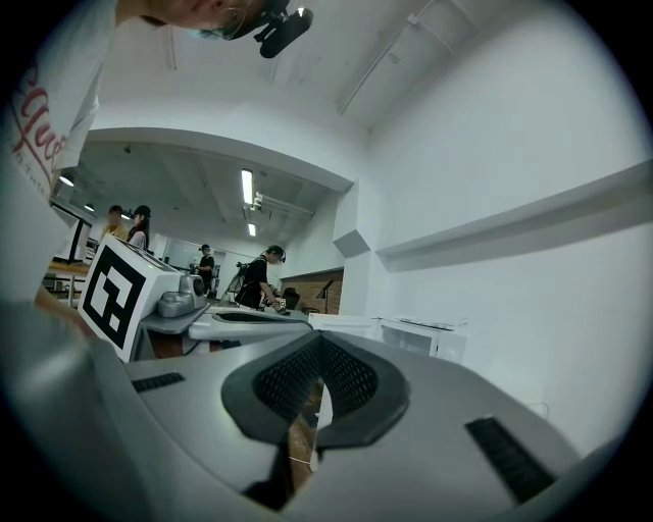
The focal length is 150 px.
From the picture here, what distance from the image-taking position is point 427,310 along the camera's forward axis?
82.0cm

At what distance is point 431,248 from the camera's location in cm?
89.0

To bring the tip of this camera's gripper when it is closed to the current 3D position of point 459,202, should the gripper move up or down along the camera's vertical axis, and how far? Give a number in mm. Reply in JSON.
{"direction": "up", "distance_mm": 333}

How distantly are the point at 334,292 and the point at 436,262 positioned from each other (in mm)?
1380

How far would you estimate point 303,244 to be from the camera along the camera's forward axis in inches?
142.76

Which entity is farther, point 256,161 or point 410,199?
point 256,161

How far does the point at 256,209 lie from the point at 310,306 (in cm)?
266.7

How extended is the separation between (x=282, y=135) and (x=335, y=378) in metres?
1.62

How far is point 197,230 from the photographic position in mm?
4794

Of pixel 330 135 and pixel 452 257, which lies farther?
pixel 330 135

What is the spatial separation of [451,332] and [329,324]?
46.7cm

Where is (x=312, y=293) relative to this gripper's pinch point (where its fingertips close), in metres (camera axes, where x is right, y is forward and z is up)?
(-0.226, 2.644, -0.583)

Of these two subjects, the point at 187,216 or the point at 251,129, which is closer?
the point at 251,129

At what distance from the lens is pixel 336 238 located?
1.46m

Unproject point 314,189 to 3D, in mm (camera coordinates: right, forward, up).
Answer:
(-230, 3124, 1469)

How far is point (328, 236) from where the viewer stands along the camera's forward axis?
236.3cm

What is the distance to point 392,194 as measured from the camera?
3.639 ft

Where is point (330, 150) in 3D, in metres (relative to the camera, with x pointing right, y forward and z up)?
(0.043, 1.312, 1.037)

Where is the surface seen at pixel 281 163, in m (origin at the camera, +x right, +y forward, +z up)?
(-0.394, 1.221, 0.839)

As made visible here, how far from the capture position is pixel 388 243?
3.467 feet

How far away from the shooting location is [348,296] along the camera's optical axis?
1.34m

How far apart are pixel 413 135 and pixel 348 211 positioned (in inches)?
33.81

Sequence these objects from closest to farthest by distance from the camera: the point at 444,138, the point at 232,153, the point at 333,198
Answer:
1. the point at 444,138
2. the point at 232,153
3. the point at 333,198

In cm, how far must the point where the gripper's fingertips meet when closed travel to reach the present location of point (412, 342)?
95.6

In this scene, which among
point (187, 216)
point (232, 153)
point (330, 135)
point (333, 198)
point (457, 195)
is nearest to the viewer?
point (457, 195)

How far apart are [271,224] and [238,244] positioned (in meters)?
1.70

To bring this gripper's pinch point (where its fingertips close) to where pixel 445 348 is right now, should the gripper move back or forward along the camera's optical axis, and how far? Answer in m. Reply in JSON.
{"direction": "forward", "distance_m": 0.290}
